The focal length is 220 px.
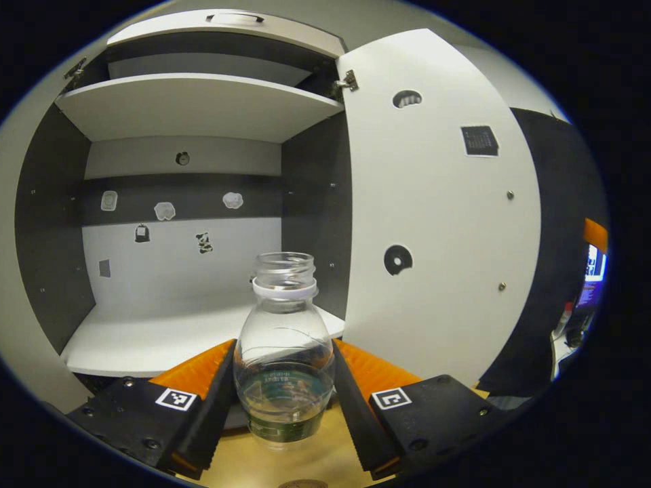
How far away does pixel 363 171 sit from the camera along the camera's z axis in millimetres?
292

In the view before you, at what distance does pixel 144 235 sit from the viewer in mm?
333

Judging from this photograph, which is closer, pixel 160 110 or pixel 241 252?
pixel 160 110

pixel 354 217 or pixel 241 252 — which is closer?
pixel 354 217

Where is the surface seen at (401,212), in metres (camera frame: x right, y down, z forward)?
(0.092, -0.042, 0.249)

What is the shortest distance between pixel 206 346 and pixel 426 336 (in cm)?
28.9

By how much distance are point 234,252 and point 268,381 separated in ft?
1.372

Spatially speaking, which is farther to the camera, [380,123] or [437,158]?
[380,123]

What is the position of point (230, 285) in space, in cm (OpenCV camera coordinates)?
(-22.1, 11.3, 46.8)

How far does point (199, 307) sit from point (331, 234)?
31.2 cm

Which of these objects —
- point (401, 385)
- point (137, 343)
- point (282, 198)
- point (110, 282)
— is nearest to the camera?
point (401, 385)

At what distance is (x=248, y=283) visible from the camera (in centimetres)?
49.7

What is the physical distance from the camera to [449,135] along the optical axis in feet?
0.597

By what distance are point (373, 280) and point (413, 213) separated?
0.112 m

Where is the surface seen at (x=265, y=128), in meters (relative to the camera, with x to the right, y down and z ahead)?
(-0.118, -0.289, 0.400)

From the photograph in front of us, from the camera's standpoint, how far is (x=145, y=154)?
1.007 feet

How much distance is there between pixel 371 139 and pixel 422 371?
34.9 cm

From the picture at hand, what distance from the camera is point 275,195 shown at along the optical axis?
0.515 m

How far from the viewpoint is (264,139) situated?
467mm

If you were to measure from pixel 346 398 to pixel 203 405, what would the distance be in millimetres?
69

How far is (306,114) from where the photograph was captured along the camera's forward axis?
342mm

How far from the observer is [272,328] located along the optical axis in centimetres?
10.6

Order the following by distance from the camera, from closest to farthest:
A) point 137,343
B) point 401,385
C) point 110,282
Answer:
point 401,385 → point 137,343 → point 110,282
